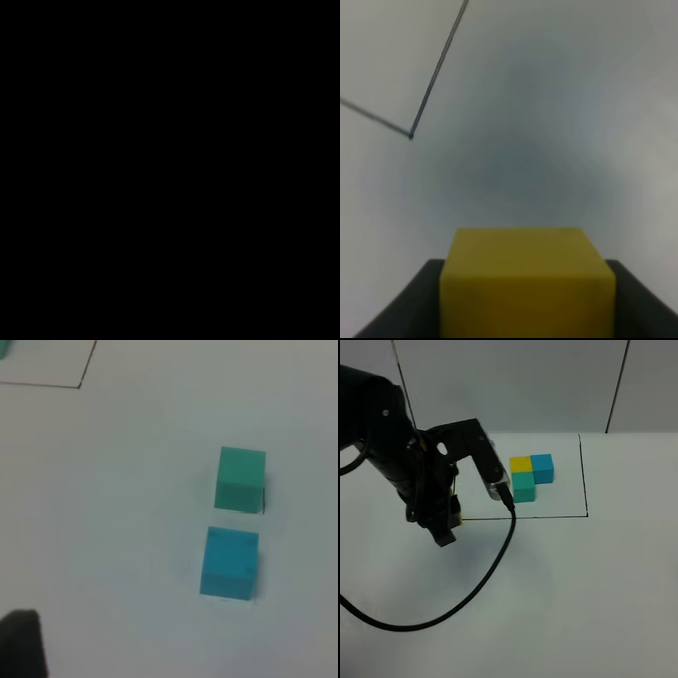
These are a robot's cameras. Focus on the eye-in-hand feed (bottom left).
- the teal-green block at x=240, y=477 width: 0.039 m.
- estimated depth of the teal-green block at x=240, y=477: 0.399 m.
